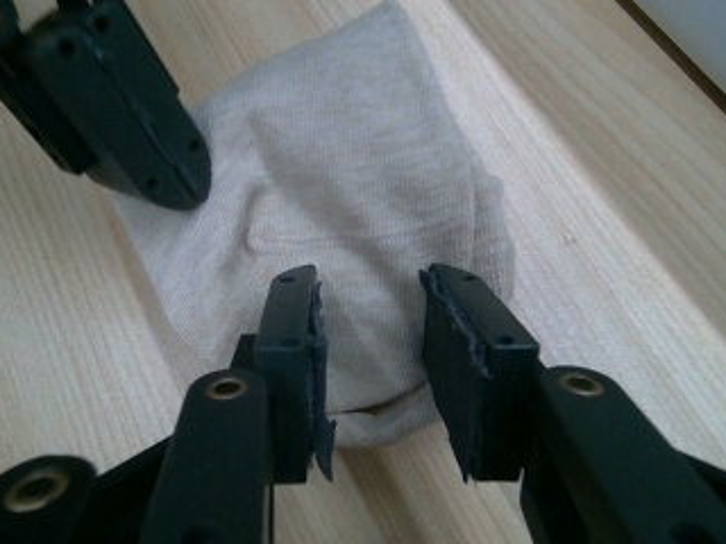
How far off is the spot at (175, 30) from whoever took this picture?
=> 147mm
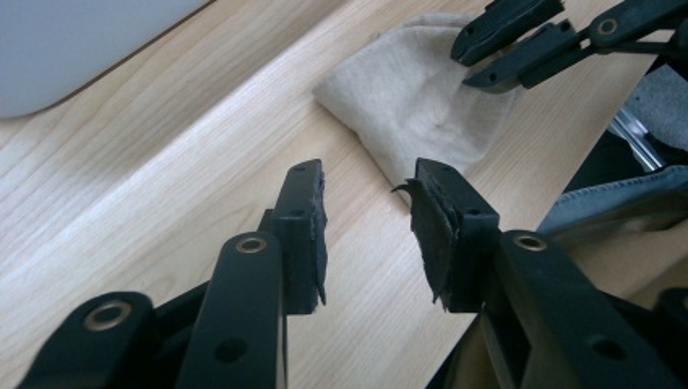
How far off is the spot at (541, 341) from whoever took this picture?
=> 55mm
